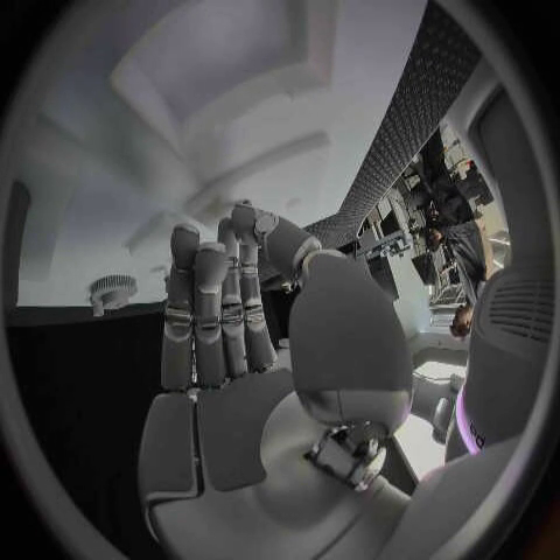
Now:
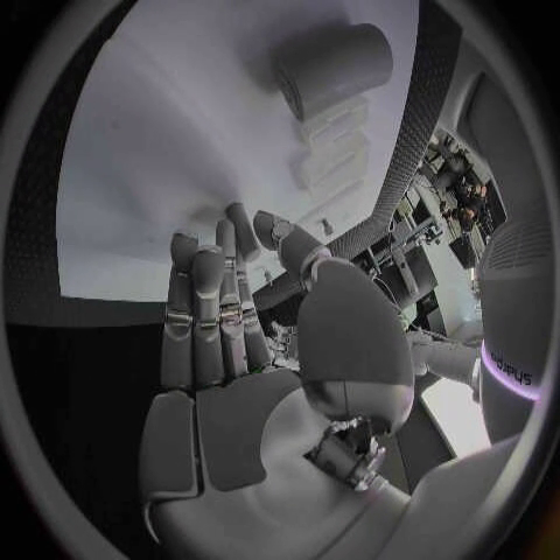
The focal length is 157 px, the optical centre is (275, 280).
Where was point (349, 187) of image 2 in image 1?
[297, 144]
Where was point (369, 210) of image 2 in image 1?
[335, 205]
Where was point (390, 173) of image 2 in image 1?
[375, 152]
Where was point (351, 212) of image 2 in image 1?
[306, 201]
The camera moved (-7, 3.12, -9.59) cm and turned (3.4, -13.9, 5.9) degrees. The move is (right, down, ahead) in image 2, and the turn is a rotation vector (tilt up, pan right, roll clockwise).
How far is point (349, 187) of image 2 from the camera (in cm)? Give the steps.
Same point in image 1: (297, 144)
Lens distortion: too large to triangulate
Estimated depth ≈ 18.3 cm
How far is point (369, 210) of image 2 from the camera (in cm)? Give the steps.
Same point in image 1: (335, 205)
Lens distortion: too large to triangulate
Estimated depth ≈ 28.5 cm
